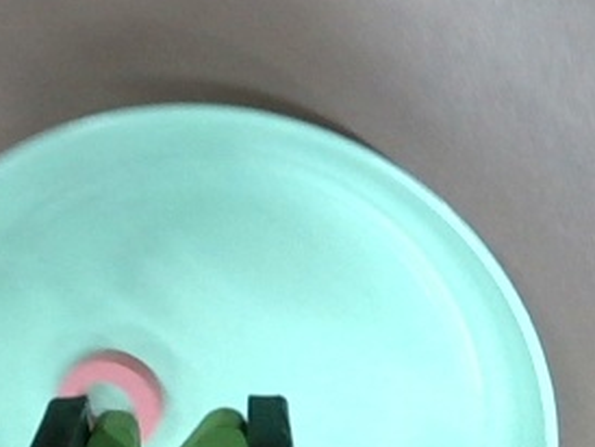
distance camera to the spot at pixel 51,94: 9 in.
the spot at pixel 270,157 depth: 9 in.
the spot at pixel 203,194 observed depth: 10 in.
